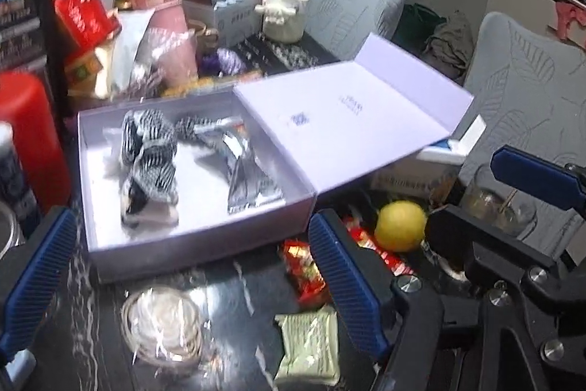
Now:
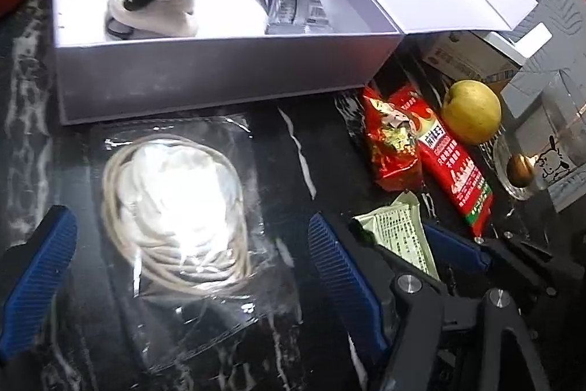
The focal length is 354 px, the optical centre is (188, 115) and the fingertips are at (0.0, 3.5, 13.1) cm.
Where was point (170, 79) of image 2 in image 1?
[157, 256]
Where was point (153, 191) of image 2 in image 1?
[146, 317]
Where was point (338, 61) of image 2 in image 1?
[267, 225]
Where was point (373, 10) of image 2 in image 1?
[298, 179]
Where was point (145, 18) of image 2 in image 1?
[143, 215]
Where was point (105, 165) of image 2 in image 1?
[123, 305]
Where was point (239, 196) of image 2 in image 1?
[198, 317]
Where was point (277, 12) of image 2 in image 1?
[232, 193]
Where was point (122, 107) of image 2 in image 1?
[132, 272]
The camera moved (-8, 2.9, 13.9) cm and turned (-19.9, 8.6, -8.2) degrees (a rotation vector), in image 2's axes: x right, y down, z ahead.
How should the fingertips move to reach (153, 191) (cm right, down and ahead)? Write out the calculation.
Same point in image 1: (146, 317)
Lens distortion: too large to triangulate
Depth: about 16.0 cm
Right of the camera = (x - centre x) * depth / focal length = (153 - 188) * 16.0 / 354 = -1.6 cm
Down from the camera = (y - centre y) * depth / focal length = (191 - 115) * 16.0 / 354 = 3.4 cm
From the fingertips = (right, down, depth) - fingertips = (-1.6, 3.4, 16.0) - (0.0, 3.5, 13.1) = (-1.6, -0.1, 2.9) cm
Between the fingers? no
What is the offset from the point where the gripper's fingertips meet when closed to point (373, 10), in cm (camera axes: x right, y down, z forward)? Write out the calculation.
Same point in image 1: (298, 179)
Lens distortion: too large to triangulate
Depth: about 23.0 cm
Right of the camera: about 13.8 cm
Down from the camera: about -7.9 cm
From the fingertips = (right, down, depth) - fingertips = (13.8, -7.9, 23.0) - (0.0, 3.5, 13.1) = (13.8, -11.4, 9.9) cm
Between the fingers? no
